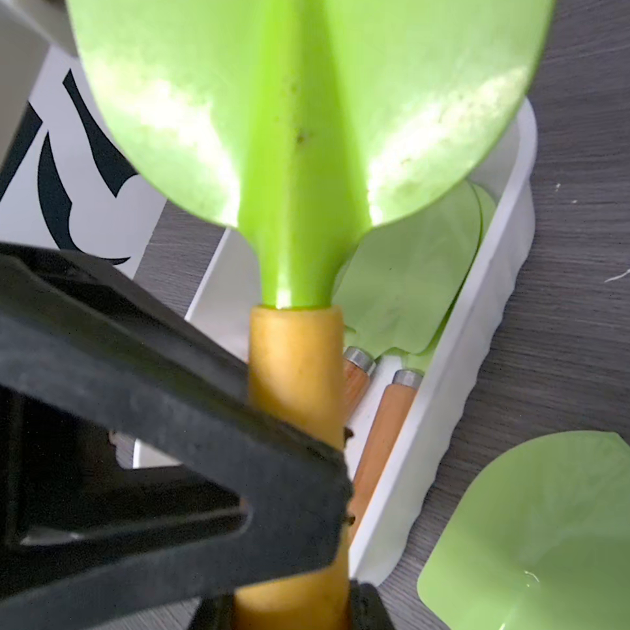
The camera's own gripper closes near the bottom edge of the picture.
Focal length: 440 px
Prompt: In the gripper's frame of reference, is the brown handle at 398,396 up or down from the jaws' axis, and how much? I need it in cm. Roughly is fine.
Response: down: 2cm

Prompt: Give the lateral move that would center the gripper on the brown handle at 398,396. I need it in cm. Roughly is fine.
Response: right: 4cm

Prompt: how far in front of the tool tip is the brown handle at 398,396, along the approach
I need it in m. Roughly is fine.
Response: 0.11m

